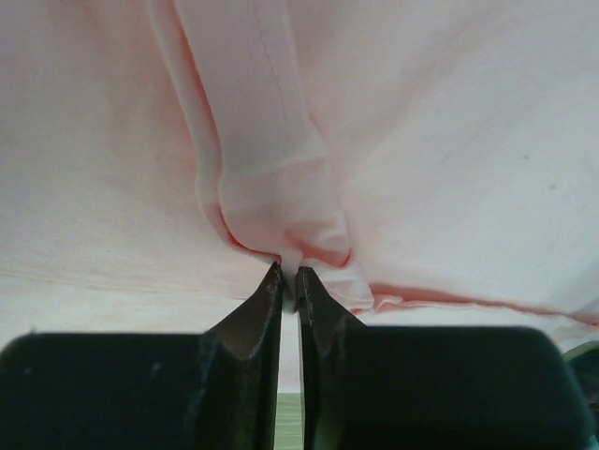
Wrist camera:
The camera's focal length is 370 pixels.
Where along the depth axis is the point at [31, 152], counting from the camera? Roughly 10.5 centimeters.
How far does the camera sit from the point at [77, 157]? Roughly 11.0 centimeters.
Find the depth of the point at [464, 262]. Roughly 23.1 centimeters.
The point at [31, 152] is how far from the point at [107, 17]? Roughly 4.5 centimeters.
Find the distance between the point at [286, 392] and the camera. Roughly 27.4 centimeters.
